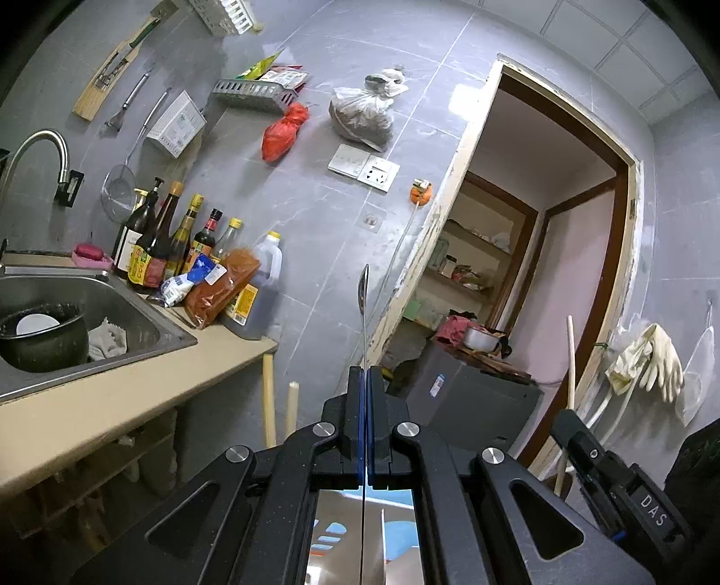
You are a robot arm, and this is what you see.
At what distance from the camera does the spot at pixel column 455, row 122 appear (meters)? 0.638 metres
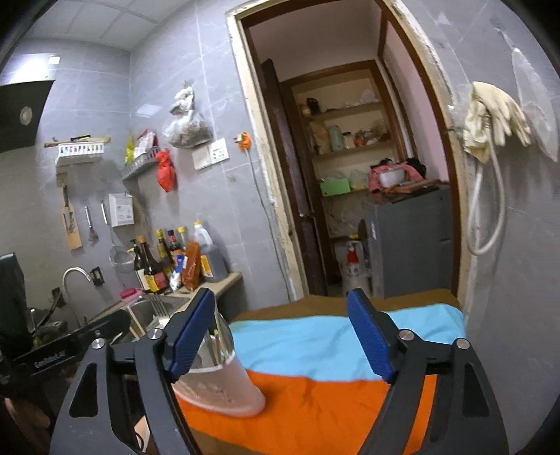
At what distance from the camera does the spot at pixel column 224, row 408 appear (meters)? 0.233 metres
